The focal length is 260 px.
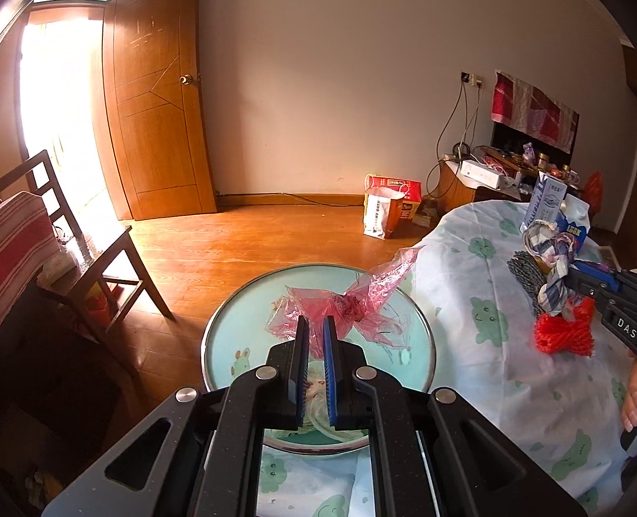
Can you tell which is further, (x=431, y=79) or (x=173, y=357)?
(x=431, y=79)

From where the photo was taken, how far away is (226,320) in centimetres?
25.6

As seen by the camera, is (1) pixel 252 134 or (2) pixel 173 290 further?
(1) pixel 252 134

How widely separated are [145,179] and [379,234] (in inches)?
66.53

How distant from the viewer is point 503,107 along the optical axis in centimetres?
108.6

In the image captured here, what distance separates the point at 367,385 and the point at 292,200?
177.6 cm

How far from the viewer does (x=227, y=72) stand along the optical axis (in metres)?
1.229

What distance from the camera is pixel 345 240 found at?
1457 millimetres

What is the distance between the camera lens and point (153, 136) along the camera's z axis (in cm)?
132.6

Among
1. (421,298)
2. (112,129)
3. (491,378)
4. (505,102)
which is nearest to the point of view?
(491,378)

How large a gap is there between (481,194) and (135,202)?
2.400 m

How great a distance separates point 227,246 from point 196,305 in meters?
0.451

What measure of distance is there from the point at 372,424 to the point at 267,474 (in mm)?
356

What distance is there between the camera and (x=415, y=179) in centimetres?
167.8

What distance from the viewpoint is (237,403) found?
0.200ft

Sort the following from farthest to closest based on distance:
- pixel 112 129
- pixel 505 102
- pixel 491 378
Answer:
pixel 112 129 → pixel 505 102 → pixel 491 378

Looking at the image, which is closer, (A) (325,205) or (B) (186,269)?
(B) (186,269)

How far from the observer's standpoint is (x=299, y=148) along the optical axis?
5.166 feet

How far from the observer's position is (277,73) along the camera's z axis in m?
1.262

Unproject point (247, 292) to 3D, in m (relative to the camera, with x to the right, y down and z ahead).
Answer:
(-0.082, 0.039, 0.285)

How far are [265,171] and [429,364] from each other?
1.687 metres

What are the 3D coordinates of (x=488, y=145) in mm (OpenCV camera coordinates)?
(1241, -821, 1433)

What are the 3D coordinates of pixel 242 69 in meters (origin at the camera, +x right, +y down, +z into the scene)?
(-0.466, -1.178, 1.226)
